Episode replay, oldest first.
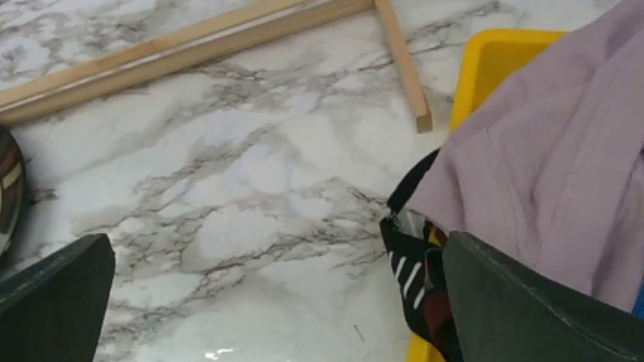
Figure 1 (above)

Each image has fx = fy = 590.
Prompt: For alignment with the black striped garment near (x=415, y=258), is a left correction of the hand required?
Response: no

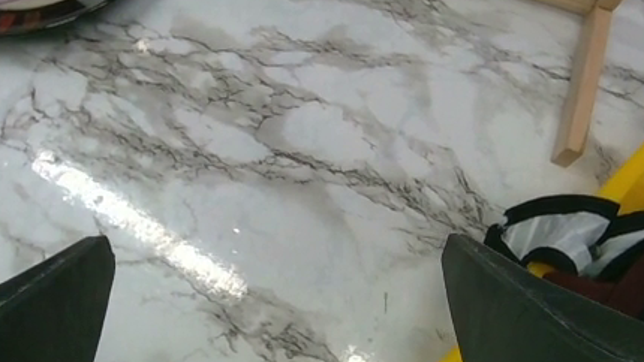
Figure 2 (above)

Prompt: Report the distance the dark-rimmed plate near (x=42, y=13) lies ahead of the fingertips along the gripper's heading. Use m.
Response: 0.284 metres

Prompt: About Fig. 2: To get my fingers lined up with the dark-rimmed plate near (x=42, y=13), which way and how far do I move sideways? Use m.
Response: 0.179 metres left

